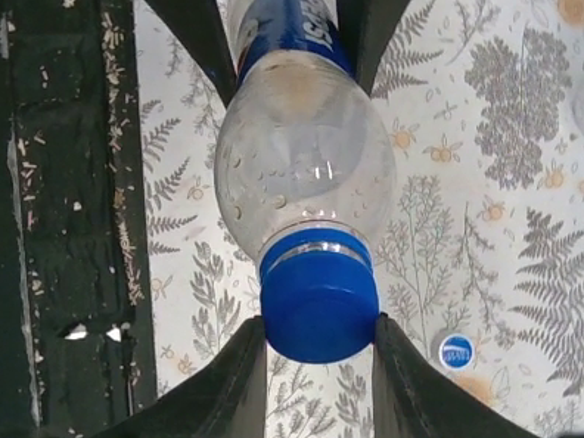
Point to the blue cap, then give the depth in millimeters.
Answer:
[320, 308], 140 millimeters

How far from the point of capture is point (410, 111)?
452mm

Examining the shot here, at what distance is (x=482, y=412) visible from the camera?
3.26 inches

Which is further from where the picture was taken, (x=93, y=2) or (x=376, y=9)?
(x=93, y=2)

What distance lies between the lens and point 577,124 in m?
0.46

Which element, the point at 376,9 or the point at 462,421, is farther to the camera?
the point at 376,9

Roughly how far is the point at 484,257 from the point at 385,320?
341 mm

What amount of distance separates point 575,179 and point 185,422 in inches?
17.99

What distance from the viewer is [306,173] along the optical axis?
0.17 meters

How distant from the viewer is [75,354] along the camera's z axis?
0.43m

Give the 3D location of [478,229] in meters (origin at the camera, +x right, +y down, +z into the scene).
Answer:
(0.148, 0.008, 0.452)

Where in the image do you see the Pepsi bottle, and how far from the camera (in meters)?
[301, 160], 0.175 meters

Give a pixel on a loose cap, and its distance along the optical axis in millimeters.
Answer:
[456,353], 431 millimeters

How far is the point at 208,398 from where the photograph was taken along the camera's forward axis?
0.09m

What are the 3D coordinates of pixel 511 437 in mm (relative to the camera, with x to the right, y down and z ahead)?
(28, 28, 71)

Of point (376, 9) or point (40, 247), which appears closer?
point (376, 9)

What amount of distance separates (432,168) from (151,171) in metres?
0.21

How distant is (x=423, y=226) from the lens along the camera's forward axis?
0.45 metres

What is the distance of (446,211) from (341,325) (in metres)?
0.33

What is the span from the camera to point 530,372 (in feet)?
1.47
